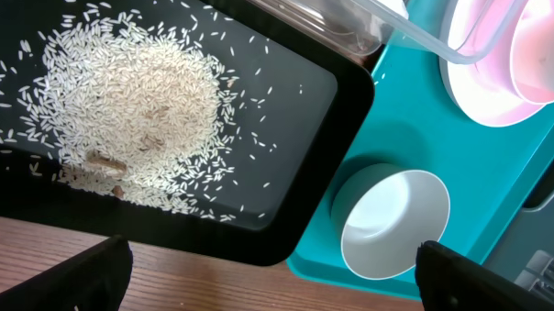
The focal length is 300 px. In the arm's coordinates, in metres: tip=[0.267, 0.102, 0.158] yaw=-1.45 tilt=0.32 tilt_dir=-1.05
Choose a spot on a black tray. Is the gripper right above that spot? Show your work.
Black tray: pixel (315, 115)
Going straight down, the gripper lands at: (214, 123)
Gap right in the picture ≈ 0.091 m
Gap up in the picture ≈ 0.001 m
Picture right, in the arm's axes = (cos(yaw), sin(yaw)) = (cos(-1.45), sin(-1.45)) = (0.121, -0.993)
Picture up, in the arm's axes = (-sin(yaw), cos(yaw)) = (0.993, 0.121)
Move = gap right * picture right + gap up * picture up = 0.091 * (0.121, -0.993) + 0.001 * (0.993, 0.121) = (0.012, -0.090) m
Target = tip + move = (0.267, 0.102) + (0.012, -0.090) = (0.279, 0.012) m
Distance to move = sqrt(0.012^2 + (-0.090)^2) = 0.091 m
Lined up (within 0.02 m)? 0.091 >= 0.02, so no
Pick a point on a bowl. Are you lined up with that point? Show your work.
Bowl: pixel (391, 202)
Going straight down, the gripper lands at: (214, 123)
Gap right in the picture ≈ 0.186 m
Gap up in the picture ≈ -0.101 m
Picture right, in the arm's axes = (cos(yaw), sin(yaw)) = (cos(-1.45), sin(-1.45)) = (0.121, -0.993)
Picture up, in the arm's axes = (-sin(yaw), cos(yaw)) = (0.993, 0.121)
Move = gap right * picture right + gap up * picture up = 0.186 * (0.121, -0.993) + (-0.101) * (0.993, 0.121) = (-0.078, -0.197) m
Target = tip + move = (0.267, 0.102) + (-0.078, -0.197) = (0.189, -0.095) m
Distance to move = sqrt((-0.078)^2 + (-0.197)^2) = 0.212 m
Lined up (within 0.02 m)? 0.212 >= 0.02, so no
